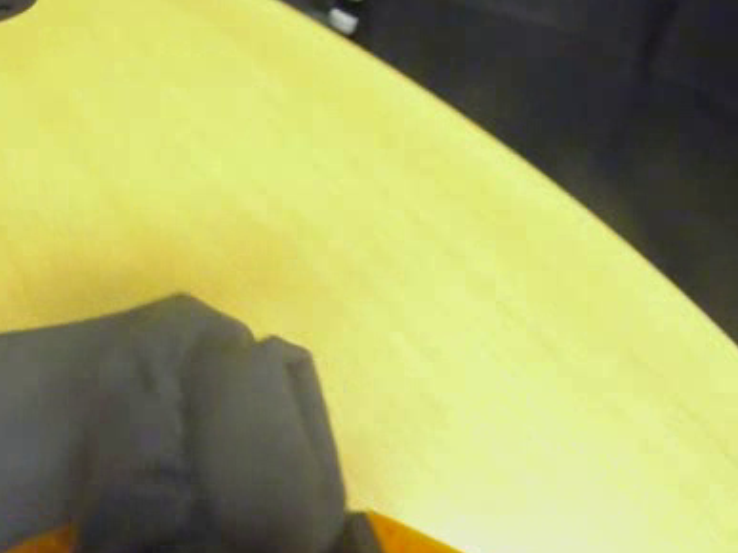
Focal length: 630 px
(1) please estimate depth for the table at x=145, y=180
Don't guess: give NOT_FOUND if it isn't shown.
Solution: 21.3 cm.
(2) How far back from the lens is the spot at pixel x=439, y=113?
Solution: 27.1 cm.
